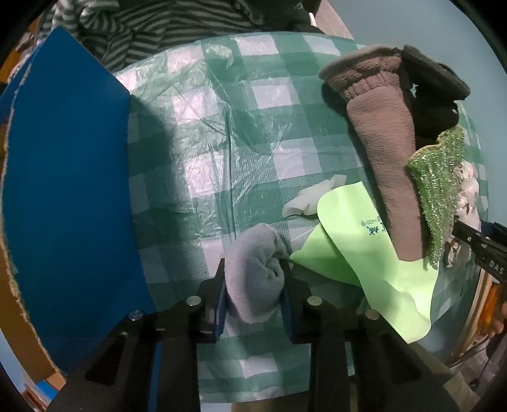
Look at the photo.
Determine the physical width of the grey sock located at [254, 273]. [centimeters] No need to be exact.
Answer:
3 centimeters
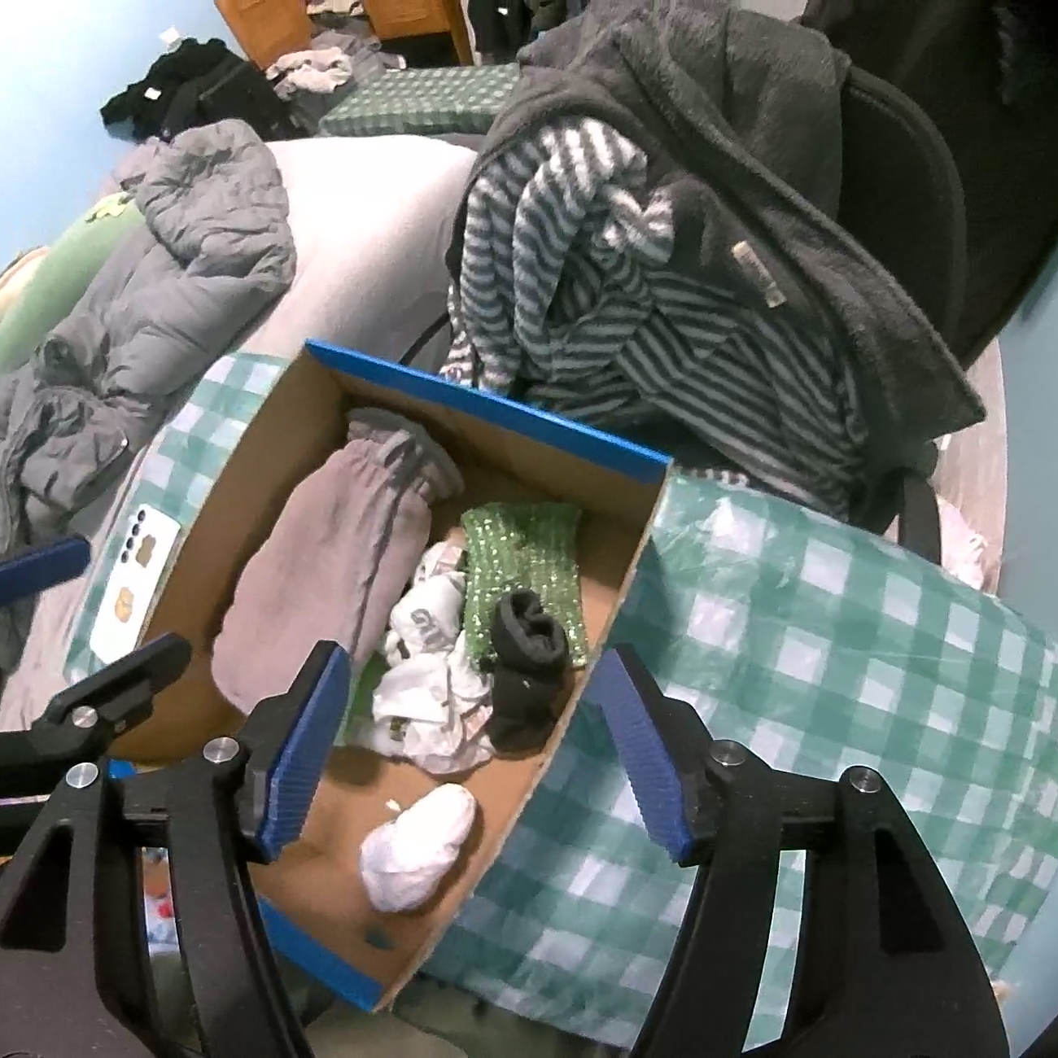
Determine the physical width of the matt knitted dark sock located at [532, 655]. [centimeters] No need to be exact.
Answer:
4 centimeters
